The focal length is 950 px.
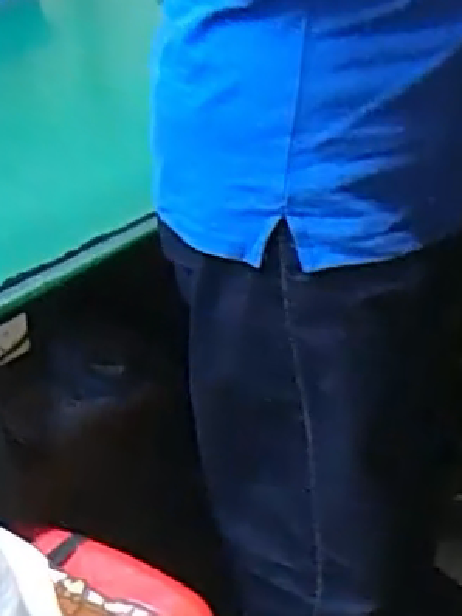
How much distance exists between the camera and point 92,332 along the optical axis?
1.370m

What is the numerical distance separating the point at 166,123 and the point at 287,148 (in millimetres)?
118

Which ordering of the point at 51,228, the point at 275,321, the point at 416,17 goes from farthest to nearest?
the point at 51,228
the point at 275,321
the point at 416,17

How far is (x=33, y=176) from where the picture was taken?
1211mm

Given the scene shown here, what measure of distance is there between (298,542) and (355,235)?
0.362m

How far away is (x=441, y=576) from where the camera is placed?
1.286m

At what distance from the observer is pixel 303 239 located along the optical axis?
79.6cm

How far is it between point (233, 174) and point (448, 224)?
191mm

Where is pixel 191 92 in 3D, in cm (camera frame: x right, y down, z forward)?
(-3.3, -17.3, 79.5)

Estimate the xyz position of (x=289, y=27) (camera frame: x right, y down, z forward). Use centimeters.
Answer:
(4.3, -21.2, 75.7)

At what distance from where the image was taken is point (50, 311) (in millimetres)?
1370

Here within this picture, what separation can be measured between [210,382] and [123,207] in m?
0.325

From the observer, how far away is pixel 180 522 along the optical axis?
1354mm

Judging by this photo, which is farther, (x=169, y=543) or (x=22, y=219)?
(x=169, y=543)

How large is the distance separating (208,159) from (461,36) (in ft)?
0.718

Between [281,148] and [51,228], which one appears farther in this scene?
[51,228]

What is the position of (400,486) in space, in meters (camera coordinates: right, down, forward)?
(0.231, 0.244, 1.293)

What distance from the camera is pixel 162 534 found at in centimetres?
135.7

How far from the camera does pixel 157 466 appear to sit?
4.512 feet

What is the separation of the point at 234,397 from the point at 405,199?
0.247m

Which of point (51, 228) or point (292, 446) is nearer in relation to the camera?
point (292, 446)

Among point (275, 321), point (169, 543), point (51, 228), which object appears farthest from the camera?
point (169, 543)

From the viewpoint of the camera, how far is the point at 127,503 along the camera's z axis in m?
1.368
